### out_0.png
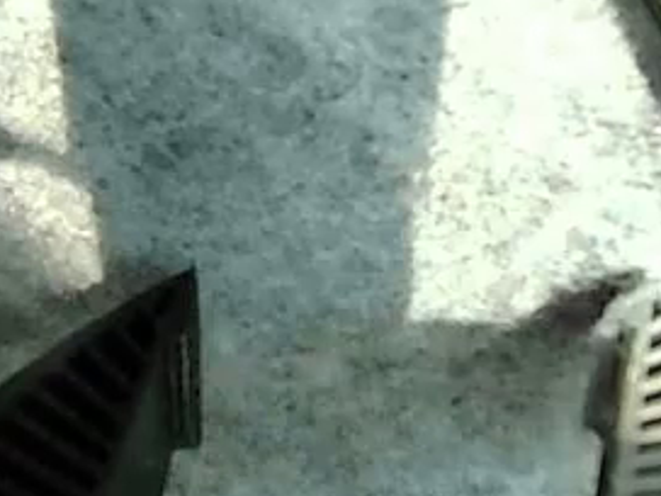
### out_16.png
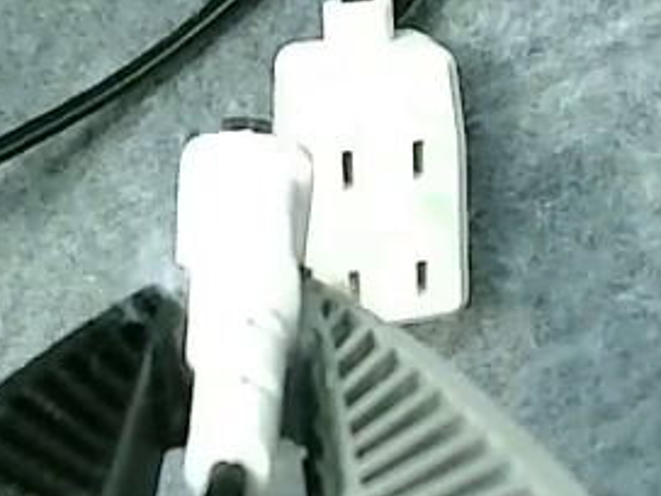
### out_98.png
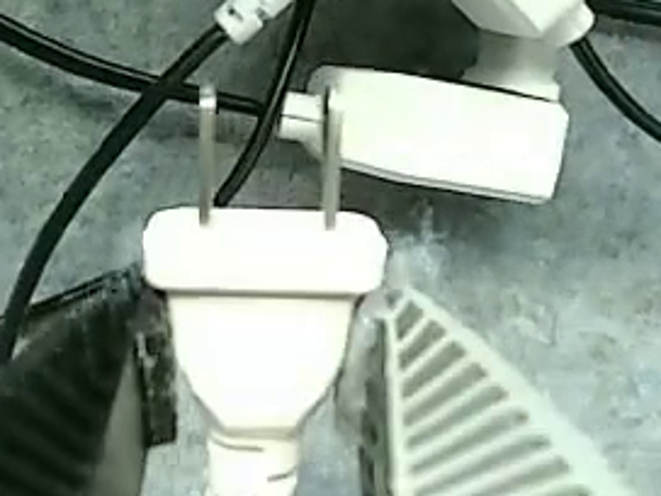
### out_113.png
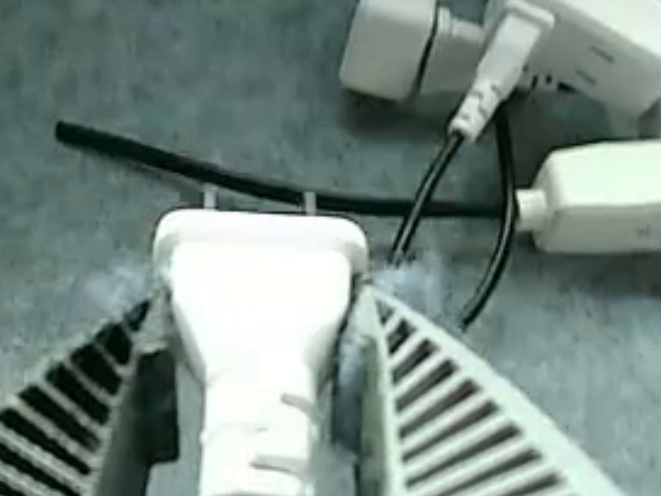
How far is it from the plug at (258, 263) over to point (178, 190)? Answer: 0.171 m
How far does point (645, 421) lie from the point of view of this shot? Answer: 0.275 m
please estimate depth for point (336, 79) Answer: 0.329 m
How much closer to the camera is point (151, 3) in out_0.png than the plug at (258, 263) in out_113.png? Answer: 0.028 m
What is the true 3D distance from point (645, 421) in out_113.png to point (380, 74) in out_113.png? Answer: 0.113 m
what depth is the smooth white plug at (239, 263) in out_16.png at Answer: 0.127 m
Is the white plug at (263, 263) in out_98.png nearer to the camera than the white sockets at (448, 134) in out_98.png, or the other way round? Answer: the white plug
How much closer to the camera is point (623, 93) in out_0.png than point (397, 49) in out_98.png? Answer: 0.137 m
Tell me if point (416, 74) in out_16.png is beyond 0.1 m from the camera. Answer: yes
